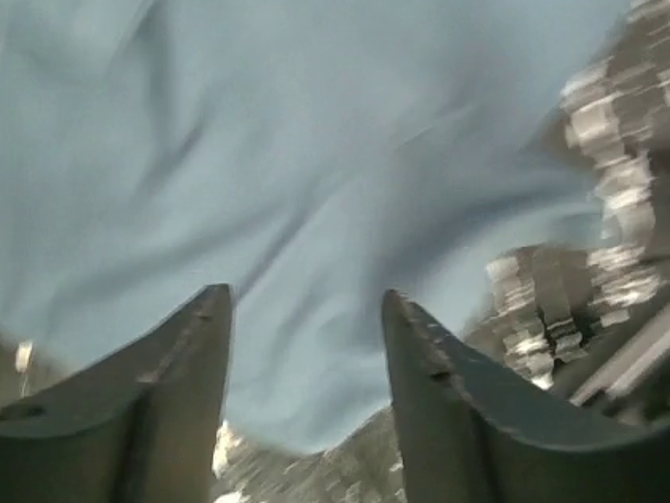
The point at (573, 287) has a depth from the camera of 43 centimeters.
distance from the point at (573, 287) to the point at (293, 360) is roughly 22 centimeters
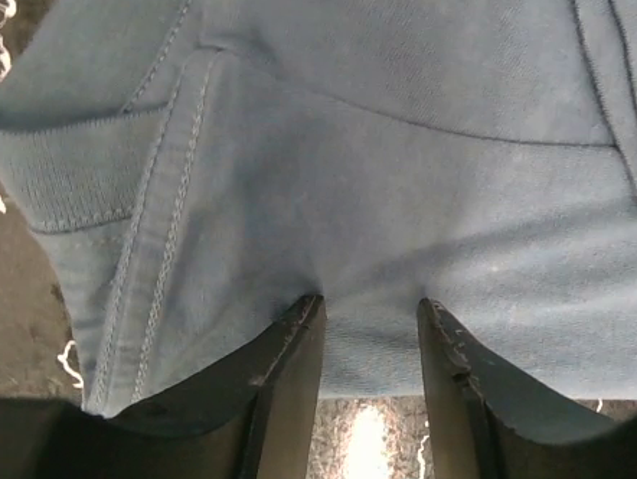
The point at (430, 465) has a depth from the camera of 18 centimeters.
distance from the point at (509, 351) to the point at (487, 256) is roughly 3 centimeters
